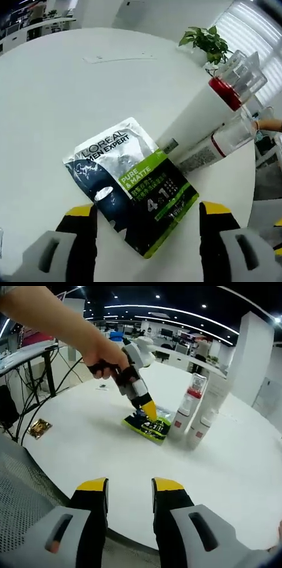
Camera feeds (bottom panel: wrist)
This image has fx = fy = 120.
Ranking the sachet at x=147, y=427 and the table at x=88, y=439 by depth, the farther comes out as the sachet.
Judging by eye, pixel x=39, y=412 is 28.8 cm from the camera.
Pixel x=35, y=493 appears at a camera distance of 13.5 cm.
